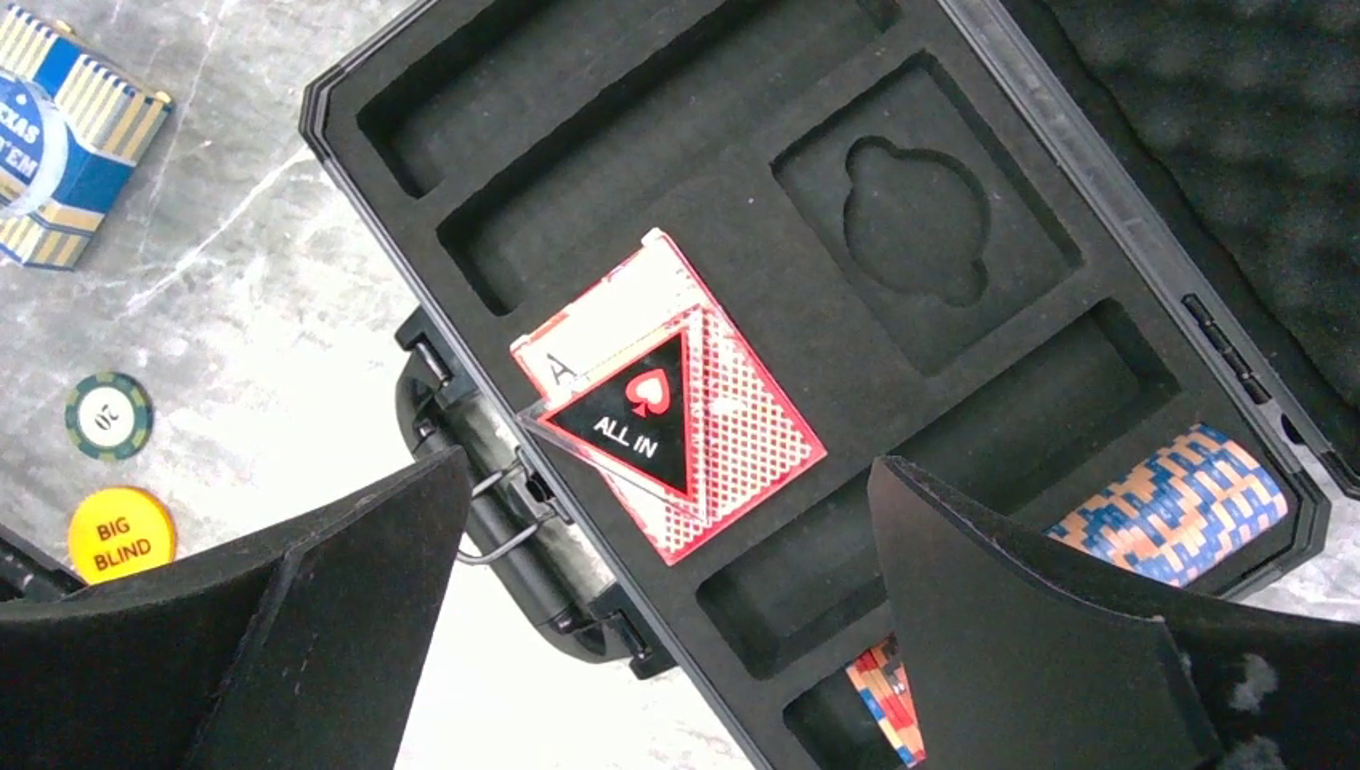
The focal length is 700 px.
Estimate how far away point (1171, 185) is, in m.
0.23
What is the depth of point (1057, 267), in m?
0.24
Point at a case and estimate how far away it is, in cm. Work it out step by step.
Position in the image: (833, 135)
Edge pixels: (556, 508), (1083, 117)
Apparent size = √((1083 - 556)² + (508 - 117)²) = 656 px
True size ≈ 21.9 cm
Depth = focal length × true size / apparent size = 700 × 21.9 / 656 = 23.4 cm
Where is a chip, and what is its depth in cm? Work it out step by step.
Position in the image: (111, 401)
Edge pixels: (109, 372), (109, 461)
Apparent size = 461 - 372 = 89 px
True size ≈ 4.0 cm
Depth = focal length × true size / apparent size = 700 × 4.0 / 89 = 31.5 cm
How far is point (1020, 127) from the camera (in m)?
0.23
